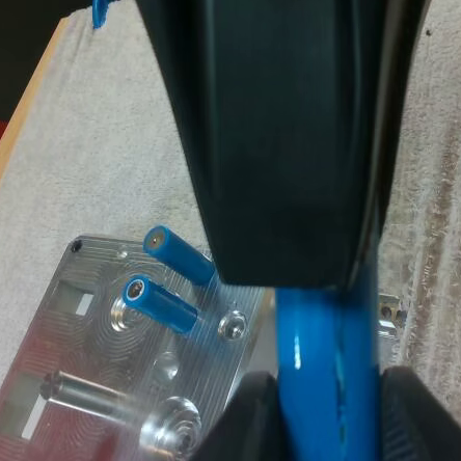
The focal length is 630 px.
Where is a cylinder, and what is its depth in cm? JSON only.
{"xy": [330, 350], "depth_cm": 9.1}
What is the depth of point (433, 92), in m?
0.449
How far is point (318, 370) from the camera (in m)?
0.091
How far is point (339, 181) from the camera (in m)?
0.086
